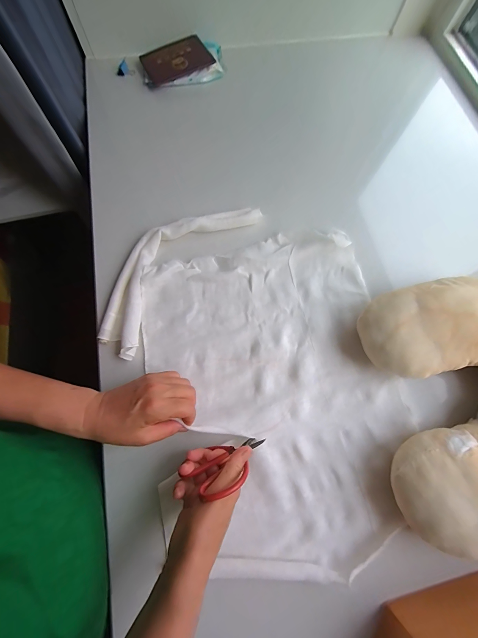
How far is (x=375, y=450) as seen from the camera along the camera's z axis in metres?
0.375

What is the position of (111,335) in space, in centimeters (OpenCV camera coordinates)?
(-20.0, 2.6, 40.8)

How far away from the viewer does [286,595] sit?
1.324ft

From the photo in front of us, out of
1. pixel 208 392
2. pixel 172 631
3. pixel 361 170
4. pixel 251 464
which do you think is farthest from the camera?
pixel 361 170

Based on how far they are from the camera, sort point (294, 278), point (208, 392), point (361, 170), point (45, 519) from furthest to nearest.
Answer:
point (361, 170) → point (294, 278) → point (208, 392) → point (45, 519)

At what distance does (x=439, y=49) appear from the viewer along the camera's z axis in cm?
70.0

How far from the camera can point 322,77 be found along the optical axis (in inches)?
28.49

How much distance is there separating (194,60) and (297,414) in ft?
2.508

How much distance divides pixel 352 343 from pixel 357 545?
272mm

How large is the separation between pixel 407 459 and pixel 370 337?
0.160 meters

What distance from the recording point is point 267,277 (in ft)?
1.494

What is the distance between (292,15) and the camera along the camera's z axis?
58.3 cm

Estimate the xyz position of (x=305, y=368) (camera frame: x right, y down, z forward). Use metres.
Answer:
(0.104, 0.078, 0.406)

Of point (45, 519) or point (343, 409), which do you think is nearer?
point (45, 519)

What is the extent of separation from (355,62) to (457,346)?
825mm

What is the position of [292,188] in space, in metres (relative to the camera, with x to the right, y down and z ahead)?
(0.222, -0.538, 1.074)

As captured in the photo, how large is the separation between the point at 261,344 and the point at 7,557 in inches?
13.41

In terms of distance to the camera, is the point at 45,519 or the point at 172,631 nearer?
the point at 172,631

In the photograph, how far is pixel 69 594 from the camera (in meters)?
0.245

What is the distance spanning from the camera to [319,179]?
3.502 feet

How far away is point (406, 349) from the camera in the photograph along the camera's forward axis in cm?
35.4

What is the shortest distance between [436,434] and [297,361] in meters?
0.202

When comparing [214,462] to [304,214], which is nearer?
[214,462]
